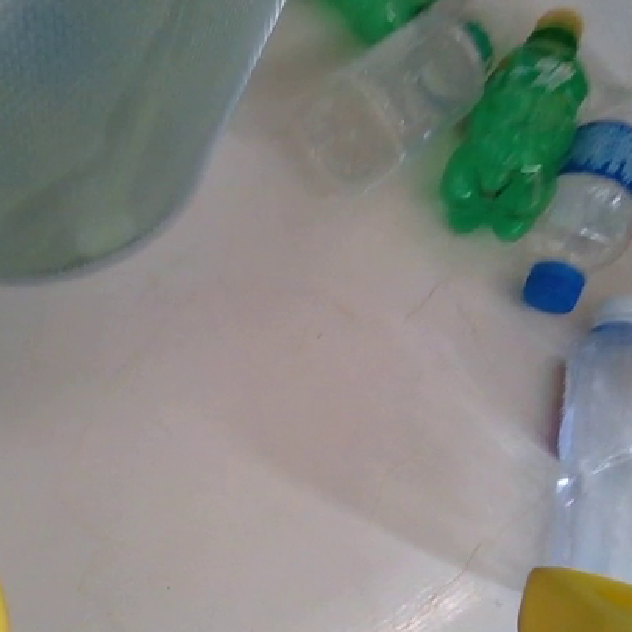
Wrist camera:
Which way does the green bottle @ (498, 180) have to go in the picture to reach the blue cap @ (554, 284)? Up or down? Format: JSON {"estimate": "down"}
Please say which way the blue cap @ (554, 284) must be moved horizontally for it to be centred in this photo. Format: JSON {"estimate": "left"}
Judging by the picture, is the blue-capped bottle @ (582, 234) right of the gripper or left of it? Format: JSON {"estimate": "right"}
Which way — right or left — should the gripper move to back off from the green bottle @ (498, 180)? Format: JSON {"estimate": "left"}
